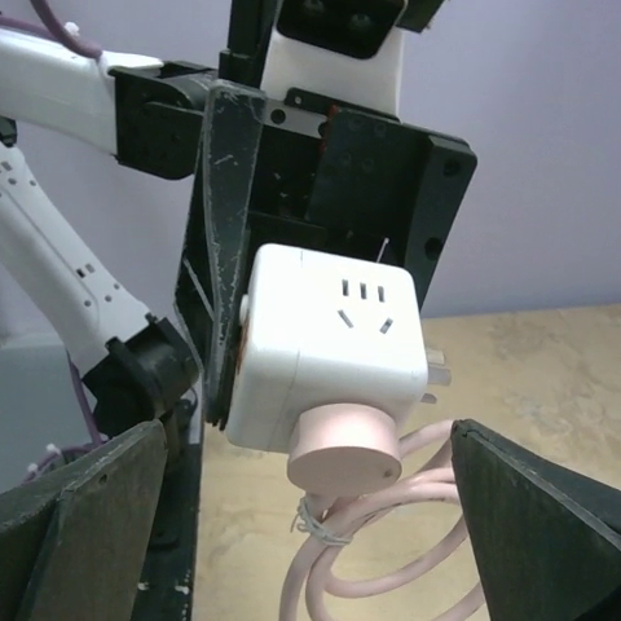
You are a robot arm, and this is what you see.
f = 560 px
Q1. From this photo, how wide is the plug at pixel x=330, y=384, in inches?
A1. 2.3 inches.

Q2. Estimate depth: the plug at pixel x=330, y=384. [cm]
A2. 16.9 centimetres.

